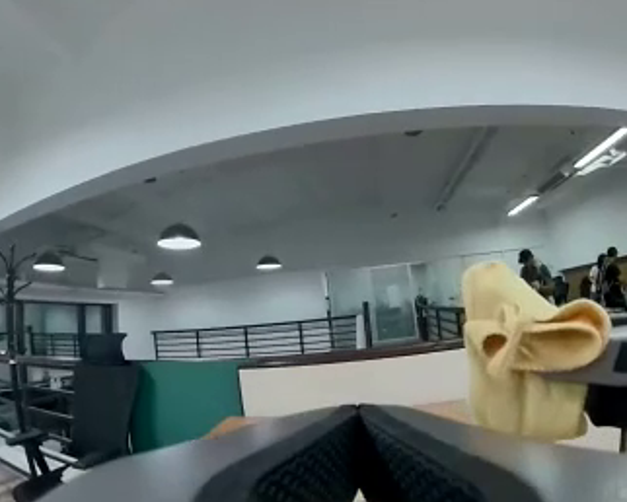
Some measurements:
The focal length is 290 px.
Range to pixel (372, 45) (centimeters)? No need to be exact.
142 centimeters
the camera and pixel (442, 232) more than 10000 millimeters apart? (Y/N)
N
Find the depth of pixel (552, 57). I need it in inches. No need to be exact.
48 inches
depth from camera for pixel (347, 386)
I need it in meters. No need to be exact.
1.16 meters
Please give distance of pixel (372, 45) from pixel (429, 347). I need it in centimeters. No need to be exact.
159 centimeters
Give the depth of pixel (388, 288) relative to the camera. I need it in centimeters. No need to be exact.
553 centimeters
